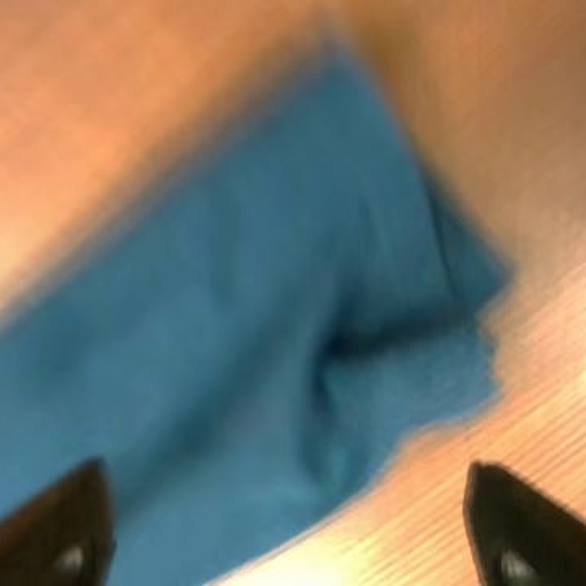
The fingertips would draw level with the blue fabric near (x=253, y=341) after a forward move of 12 cm.
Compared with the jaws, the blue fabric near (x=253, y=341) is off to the left.
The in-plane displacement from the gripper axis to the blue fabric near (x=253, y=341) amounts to 2 cm left and 4 cm down.
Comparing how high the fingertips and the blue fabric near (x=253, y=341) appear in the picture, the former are lower.
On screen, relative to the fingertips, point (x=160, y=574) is lower.
